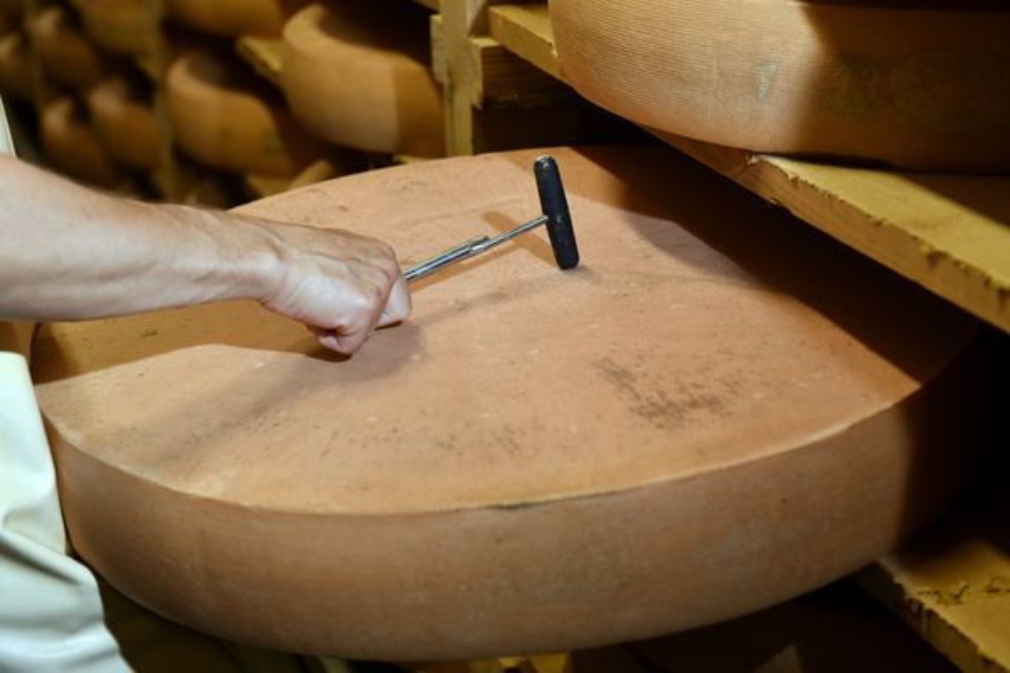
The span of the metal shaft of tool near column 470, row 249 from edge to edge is 0.01 metres.
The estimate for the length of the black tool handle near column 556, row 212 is 0.08 metres.
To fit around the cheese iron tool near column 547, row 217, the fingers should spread 0.08 metres.
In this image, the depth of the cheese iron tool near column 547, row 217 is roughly 1.46 metres.
